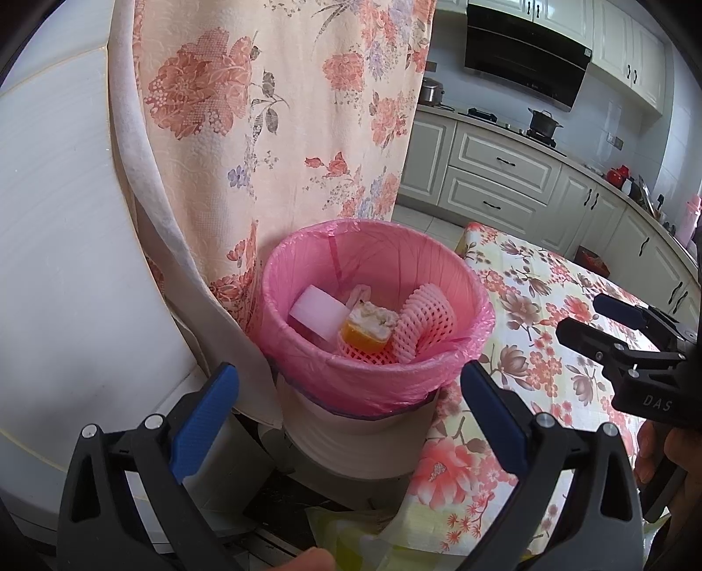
For my depth test, please say which of the floral cover @ <549, 316> and pixel <431, 464> is the farther object.
Of the floral cover @ <549, 316> and pixel <431, 464>, the one farther from the camera is the floral cover @ <549, 316>.

What's the depth of the floral cloth @ <272, 109> in this frame?
The range from the camera to the floral cloth @ <272, 109> is 0.244 m.

What's the camera depth reading for the white foam block @ <316, 313>?
The white foam block @ <316, 313> has a depth from the camera of 0.348 m.

